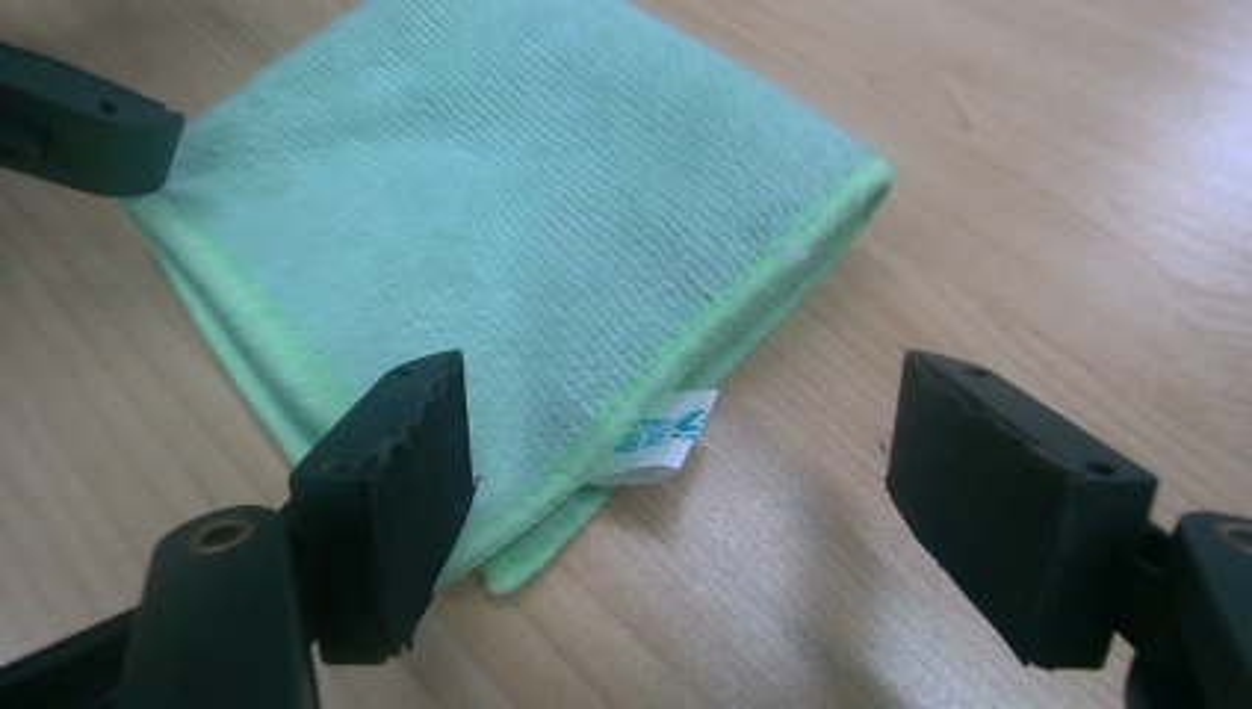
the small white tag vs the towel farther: towel
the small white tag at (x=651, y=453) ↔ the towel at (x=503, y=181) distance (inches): 2.8
